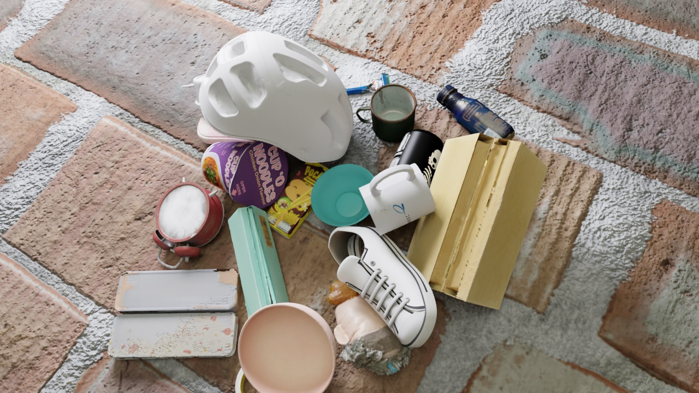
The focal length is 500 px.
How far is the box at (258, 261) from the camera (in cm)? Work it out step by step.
Opposite edges: (243, 207), (268, 305)
Physical size ≈ 17.1 cm
Size in pixels = √((268 - 243)² + (305 - 207)²) = 101 px
Depth = focal length · physical size / size in pixels = 500 · 17.1 / 101 = 84.7 cm
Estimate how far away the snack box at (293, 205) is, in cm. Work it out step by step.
Opposite edges: (323, 165), (275, 230)
Physical size ≈ 14.9 cm
Size in pixels = √((323 - 275)² + (230 - 165)²) = 81 px
Depth = focal length · physical size / size in pixels = 500 · 14.9 / 81 = 92.0 cm
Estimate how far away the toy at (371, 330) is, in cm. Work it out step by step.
Opposite edges: (330, 285), (405, 366)
Physical size ≈ 17.6 cm
Size in pixels = √((405 - 330)² + (366 - 285)²) = 110 px
Depth = focal length · physical size / size in pixels = 500 · 17.6 / 110 = 80.0 cm
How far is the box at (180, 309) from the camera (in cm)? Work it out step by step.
Opposite edges: (114, 317), (237, 317)
Physical size ≈ 20.8 cm
Size in pixels = 237 - 114 = 123 px
Depth = focal length · physical size / size in pixels = 500 · 20.8 / 123 = 84.6 cm
